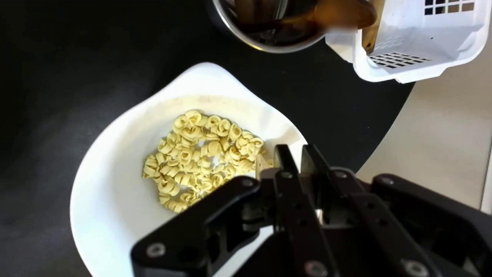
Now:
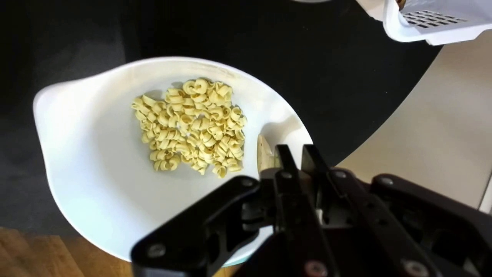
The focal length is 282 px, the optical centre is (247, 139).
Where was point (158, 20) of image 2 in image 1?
[148, 76]
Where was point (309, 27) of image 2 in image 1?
[289, 73]
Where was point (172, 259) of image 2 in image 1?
on the gripper
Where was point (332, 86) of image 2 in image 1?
[317, 126]
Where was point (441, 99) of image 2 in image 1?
[424, 131]
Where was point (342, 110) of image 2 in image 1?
[329, 148]
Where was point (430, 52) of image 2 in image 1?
[404, 88]
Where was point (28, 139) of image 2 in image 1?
[20, 197]
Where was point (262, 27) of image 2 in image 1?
[245, 76]
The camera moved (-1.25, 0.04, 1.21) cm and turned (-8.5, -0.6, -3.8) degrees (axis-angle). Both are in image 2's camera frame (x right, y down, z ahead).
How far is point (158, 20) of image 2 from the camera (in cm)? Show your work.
In image 1: (148, 76)
Lens distortion: small
Corrected for the turn = (148, 76) rotated by (8.5, 0.6, 3.8) degrees = (153, 24)
Parallax in x = 153 - 158 = -5 px, too small to triangulate
Depth by eye ≈ 38.8 cm
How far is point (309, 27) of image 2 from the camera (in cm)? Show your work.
In image 1: (289, 73)
Lens distortion: small
Corrected for the turn = (289, 73) rotated by (8.5, 0.6, 3.8) degrees = (300, 30)
Parallax in x = 300 - 309 = -9 px, too small to triangulate
Depth by eye ≈ 43.2 cm
